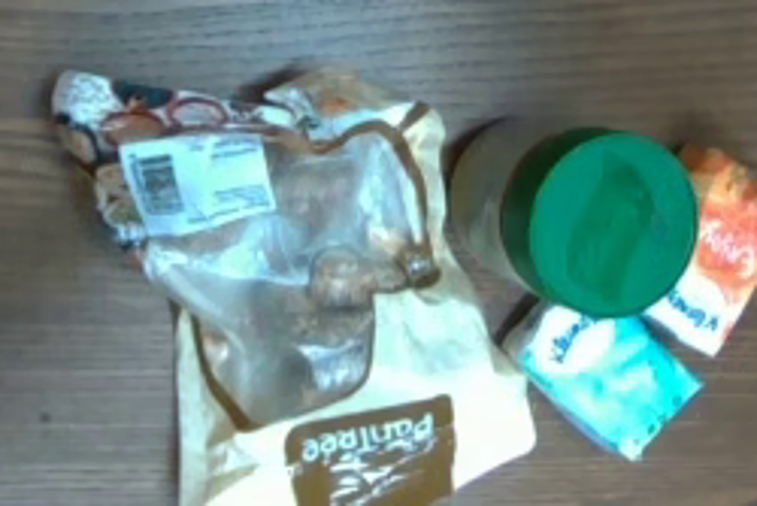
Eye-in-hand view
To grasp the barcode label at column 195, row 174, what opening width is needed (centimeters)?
approximately 4.7 centimeters
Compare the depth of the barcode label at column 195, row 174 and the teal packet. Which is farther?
the teal packet
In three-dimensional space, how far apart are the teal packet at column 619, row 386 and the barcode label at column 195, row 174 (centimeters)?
approximately 19.9 centimeters
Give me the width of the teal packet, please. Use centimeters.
approximately 4.9 centimeters
